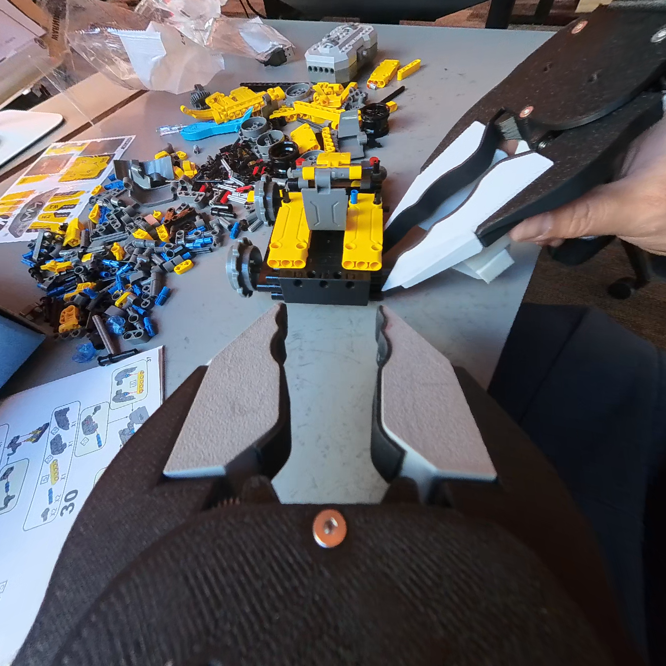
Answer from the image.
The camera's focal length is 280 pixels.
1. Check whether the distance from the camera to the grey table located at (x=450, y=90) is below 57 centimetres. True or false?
True
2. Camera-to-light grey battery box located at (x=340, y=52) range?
Around 33.3 centimetres.
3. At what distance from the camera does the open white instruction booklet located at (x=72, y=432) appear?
Maybe 17.8 centimetres.
